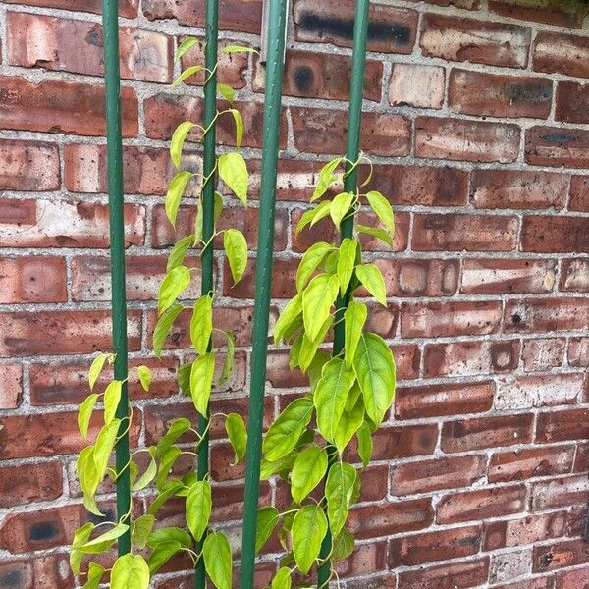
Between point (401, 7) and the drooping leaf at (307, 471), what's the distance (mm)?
647 millimeters.
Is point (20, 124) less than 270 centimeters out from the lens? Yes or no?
Yes.
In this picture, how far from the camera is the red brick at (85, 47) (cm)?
115.3 centimeters.
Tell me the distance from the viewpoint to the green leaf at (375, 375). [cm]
103.1 centimeters.
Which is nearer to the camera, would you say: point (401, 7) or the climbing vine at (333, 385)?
The climbing vine at (333, 385).
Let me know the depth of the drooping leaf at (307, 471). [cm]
109.2 centimeters.
